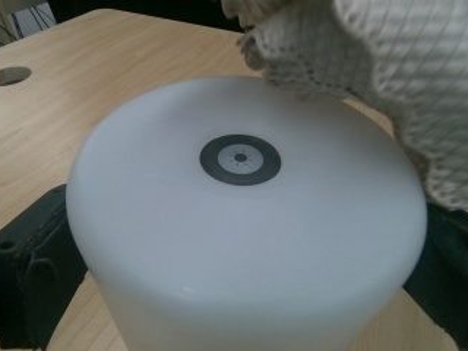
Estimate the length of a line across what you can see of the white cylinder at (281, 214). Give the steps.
Physical size ≈ 6.9 cm
Edge pixels: (69, 214), (424, 214)
Size in the image = 424 - 69 = 355 px
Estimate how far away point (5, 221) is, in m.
0.215
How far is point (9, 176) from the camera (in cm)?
24.7
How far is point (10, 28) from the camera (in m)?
1.361
